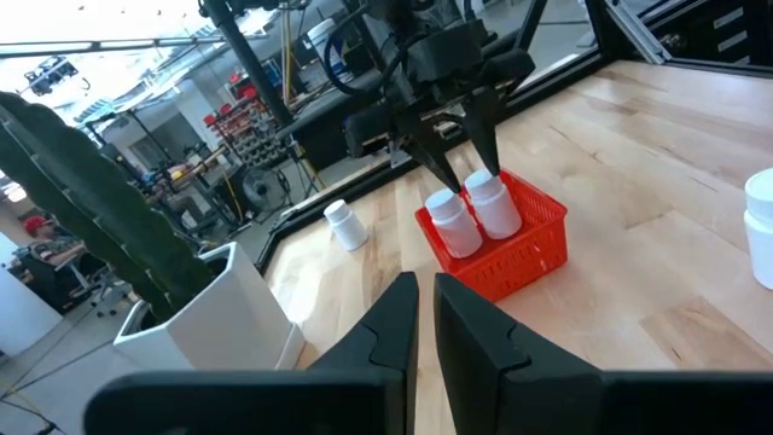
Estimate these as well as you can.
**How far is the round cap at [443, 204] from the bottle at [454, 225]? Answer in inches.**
~0.9 inches

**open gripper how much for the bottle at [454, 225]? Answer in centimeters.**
Probably around 3.6 centimeters.

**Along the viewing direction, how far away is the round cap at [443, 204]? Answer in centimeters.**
That's 39.9 centimeters.

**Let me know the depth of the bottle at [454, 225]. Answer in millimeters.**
Its depth is about 400 millimeters.

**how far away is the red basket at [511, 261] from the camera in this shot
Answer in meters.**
About 0.347 meters.

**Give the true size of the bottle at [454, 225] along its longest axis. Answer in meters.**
Somewhere around 0.075 meters.

